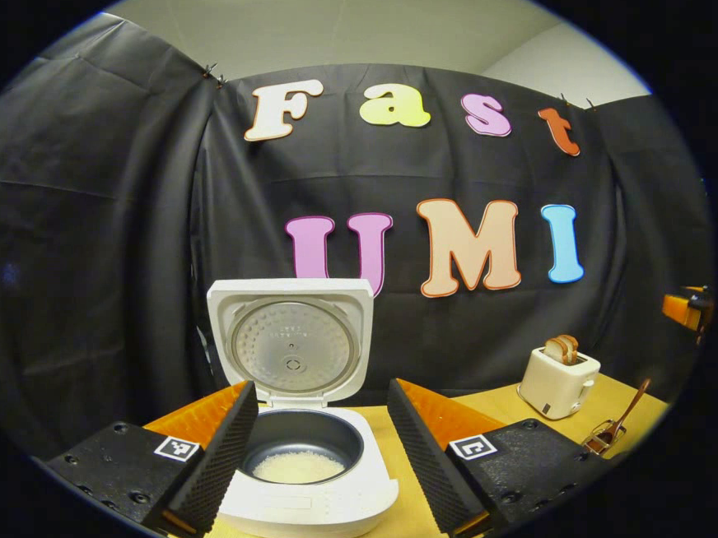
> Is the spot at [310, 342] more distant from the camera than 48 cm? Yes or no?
no
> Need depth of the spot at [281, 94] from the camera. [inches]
29.2 in
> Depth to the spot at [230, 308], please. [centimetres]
32.6 cm
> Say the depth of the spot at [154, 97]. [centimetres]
40.8 cm
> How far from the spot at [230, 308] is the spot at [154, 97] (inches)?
29.0 in
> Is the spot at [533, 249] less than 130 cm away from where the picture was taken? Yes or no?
yes
